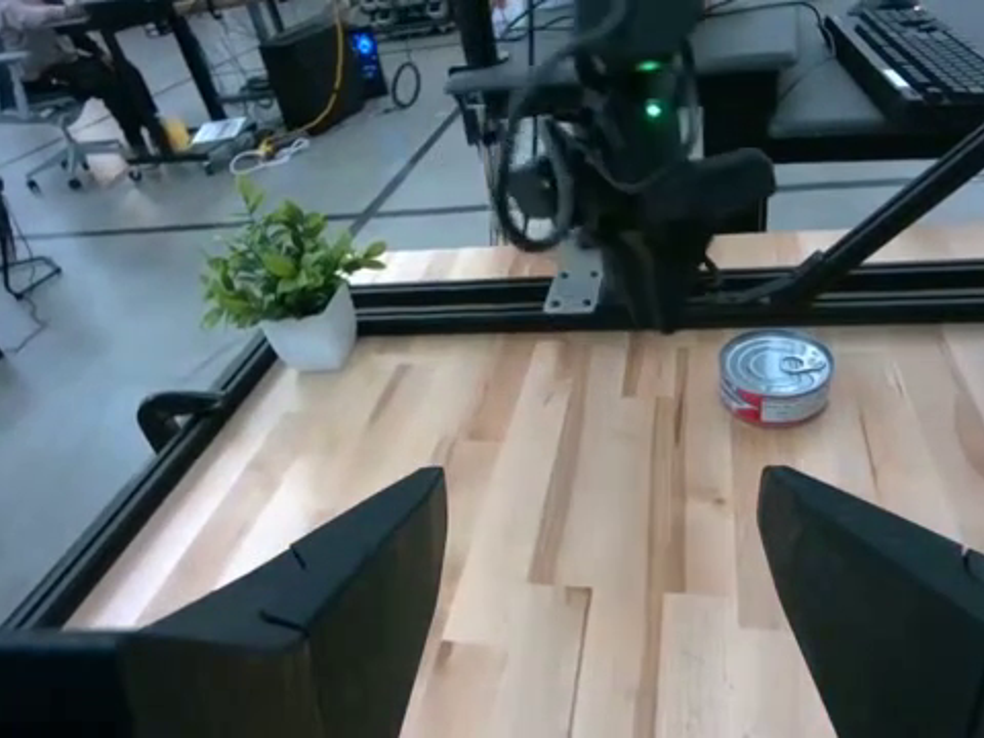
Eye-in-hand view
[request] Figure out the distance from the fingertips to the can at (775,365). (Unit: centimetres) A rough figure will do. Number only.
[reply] 44
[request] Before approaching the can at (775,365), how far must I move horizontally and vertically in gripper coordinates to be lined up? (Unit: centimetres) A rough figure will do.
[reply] right: 16, down: 11
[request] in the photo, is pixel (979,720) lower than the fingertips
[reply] yes
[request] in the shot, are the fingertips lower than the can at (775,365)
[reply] yes
